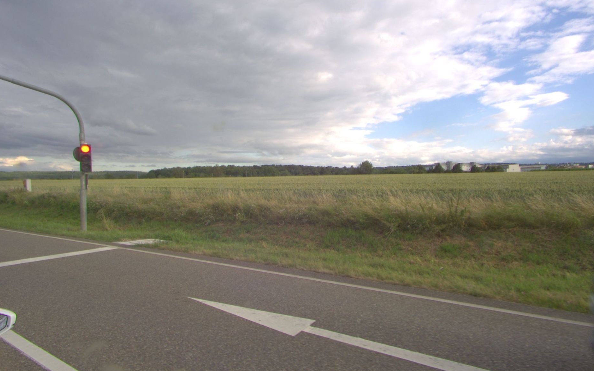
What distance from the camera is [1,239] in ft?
33.0

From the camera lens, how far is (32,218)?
18.0m

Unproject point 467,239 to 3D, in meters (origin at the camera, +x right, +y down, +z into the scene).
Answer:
(4.53, 1.39, 8.39)

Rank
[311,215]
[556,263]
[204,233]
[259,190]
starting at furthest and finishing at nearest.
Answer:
[259,190] > [204,233] > [311,215] > [556,263]

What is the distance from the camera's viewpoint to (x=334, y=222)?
34.4ft

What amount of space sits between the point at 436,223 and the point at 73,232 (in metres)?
12.4

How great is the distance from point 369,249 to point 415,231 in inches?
58.1

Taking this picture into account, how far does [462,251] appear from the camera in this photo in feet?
26.2

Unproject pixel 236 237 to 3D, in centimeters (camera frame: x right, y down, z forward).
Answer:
(-222, 184, 1145)

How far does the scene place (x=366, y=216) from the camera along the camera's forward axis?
402 inches

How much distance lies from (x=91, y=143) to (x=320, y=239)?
10122 mm

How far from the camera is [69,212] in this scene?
65.4 ft

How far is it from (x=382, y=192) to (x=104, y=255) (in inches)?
495

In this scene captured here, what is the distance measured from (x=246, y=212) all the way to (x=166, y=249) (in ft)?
14.7

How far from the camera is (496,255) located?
7.59 meters

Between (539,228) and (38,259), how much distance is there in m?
12.1

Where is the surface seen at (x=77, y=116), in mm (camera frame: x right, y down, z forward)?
(-8984, -2705, 12860)

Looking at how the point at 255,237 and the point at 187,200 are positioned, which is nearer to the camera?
the point at 255,237

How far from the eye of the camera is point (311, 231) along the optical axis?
10.6 metres

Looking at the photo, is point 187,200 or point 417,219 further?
point 187,200

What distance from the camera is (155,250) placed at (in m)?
8.23

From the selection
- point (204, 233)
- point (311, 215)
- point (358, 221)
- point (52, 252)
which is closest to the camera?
point (52, 252)

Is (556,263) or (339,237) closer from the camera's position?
(556,263)
